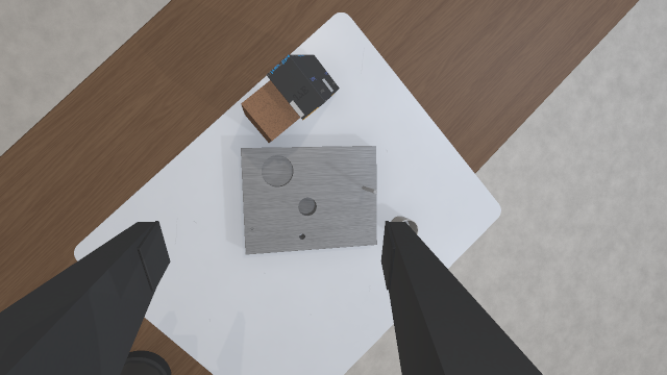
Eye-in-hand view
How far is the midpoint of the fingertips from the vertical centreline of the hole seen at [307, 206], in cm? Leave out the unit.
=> 8.1
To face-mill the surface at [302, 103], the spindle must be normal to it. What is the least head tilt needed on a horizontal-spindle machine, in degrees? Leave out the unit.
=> 67
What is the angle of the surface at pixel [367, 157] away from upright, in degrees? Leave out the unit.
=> 90
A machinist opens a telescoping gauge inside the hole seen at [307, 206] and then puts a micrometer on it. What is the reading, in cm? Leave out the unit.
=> 2.7
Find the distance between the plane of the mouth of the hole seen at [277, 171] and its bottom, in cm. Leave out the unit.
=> 1.3
